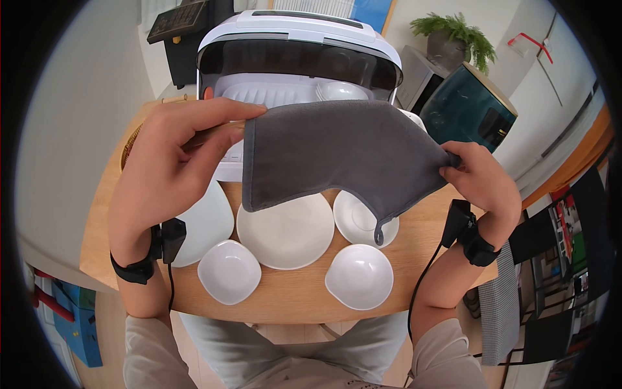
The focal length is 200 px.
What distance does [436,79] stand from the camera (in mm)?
558

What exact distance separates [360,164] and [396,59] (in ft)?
0.69

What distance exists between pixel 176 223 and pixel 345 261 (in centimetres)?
25.0

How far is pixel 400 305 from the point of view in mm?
320

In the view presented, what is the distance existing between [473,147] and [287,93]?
1.449ft

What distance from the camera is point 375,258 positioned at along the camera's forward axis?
31.9cm

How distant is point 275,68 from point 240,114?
0.45 metres

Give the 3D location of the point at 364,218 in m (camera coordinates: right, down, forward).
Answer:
(0.094, 0.038, 0.403)

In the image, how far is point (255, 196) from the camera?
0.615 ft

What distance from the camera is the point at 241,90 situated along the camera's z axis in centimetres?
44.2

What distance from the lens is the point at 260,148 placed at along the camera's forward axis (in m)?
0.16

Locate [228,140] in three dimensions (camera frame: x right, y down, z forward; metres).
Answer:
(-0.070, -0.046, 0.139)

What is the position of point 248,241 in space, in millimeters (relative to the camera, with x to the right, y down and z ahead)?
(-119, 71, 321)

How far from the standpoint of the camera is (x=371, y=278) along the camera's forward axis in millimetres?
307

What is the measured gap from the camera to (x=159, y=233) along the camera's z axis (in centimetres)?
17.0

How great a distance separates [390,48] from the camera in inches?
9.94

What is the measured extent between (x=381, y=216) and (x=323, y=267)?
0.14 metres
